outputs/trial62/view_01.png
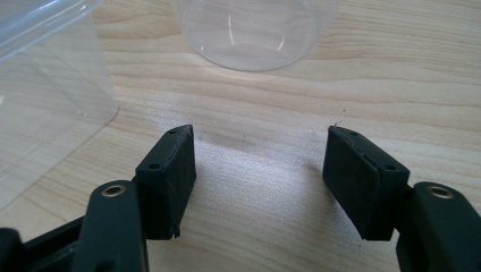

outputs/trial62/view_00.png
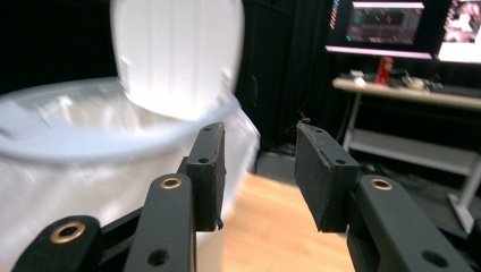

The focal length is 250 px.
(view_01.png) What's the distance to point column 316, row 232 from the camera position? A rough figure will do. Around 4 inches.
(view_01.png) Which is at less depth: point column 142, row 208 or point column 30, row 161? That would be point column 142, row 208.
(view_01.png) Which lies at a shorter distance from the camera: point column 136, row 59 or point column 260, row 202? Point column 260, row 202 is nearer.
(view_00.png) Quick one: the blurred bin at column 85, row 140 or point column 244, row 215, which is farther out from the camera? The farther one is point column 244, row 215.
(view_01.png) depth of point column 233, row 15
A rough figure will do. 6 inches.
